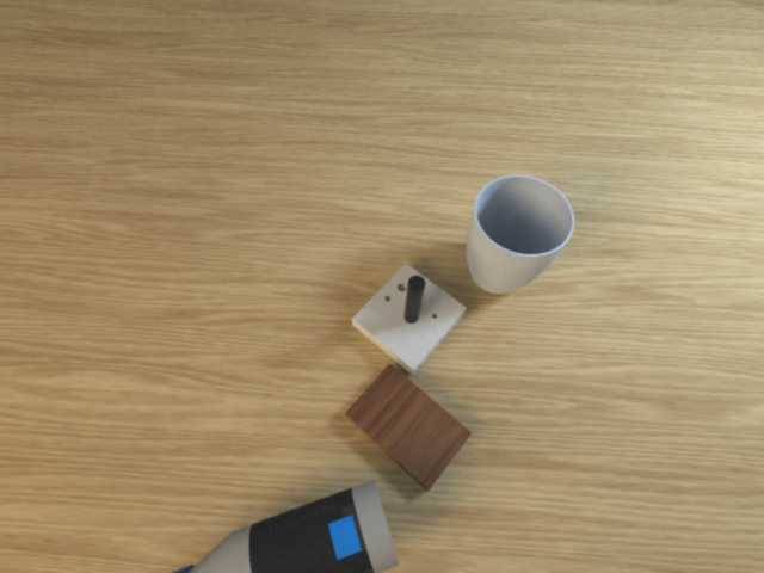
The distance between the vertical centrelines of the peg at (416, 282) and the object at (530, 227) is 3.6 inches.
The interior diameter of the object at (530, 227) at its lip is 2.6 inches.
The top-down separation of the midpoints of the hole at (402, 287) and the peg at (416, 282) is 1.0 inches.
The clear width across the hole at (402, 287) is 0.3 inches.
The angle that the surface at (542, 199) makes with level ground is 89 degrees.
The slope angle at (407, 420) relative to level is 0 degrees.
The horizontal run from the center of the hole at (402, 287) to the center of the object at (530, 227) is 3.4 inches.
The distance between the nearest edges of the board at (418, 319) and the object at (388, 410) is 0.3 inches.
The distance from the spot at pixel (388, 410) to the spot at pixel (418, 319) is 2.9 inches.
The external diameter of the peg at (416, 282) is 0.5 inches.
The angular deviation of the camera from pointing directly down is 26 degrees.
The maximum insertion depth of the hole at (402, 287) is 0.2 inches.
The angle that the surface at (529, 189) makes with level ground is 89 degrees.
